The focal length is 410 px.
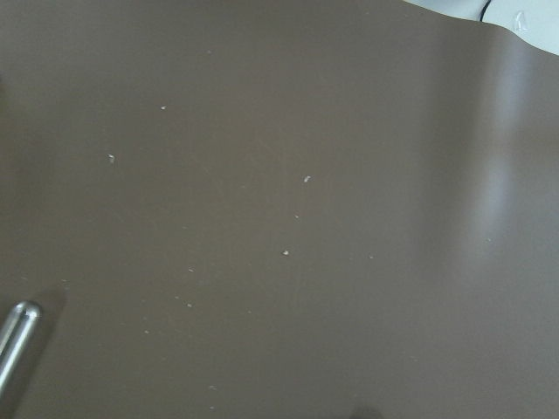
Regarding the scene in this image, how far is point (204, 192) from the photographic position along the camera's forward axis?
37.0 cm

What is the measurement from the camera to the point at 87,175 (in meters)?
0.358

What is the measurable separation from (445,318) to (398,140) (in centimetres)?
17.8

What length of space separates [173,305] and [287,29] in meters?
0.281

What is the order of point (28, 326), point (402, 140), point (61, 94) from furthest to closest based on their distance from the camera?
point (402, 140) > point (61, 94) > point (28, 326)

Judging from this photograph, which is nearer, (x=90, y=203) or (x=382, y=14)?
(x=90, y=203)

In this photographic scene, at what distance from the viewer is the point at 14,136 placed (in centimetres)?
35.3

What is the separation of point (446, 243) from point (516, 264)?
0.077 meters

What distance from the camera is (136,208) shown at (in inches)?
14.23

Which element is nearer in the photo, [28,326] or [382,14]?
[28,326]

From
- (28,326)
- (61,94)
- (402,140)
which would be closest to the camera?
(28,326)

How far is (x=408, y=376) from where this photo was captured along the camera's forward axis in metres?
0.382

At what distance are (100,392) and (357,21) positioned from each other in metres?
0.418

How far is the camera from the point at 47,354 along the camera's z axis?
34.0 cm

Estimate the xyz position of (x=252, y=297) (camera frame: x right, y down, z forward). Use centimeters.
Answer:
(-2.5, 7.7, 36.9)

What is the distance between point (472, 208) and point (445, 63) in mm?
150

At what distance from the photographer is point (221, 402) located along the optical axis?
0.357 metres

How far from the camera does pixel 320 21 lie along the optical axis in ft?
1.311

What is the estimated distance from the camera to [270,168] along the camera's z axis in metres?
0.380

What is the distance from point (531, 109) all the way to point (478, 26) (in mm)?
103

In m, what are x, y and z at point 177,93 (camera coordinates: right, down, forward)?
(-0.094, -0.109, 0.375)

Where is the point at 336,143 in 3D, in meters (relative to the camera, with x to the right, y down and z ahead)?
(0.055, -0.066, 0.391)
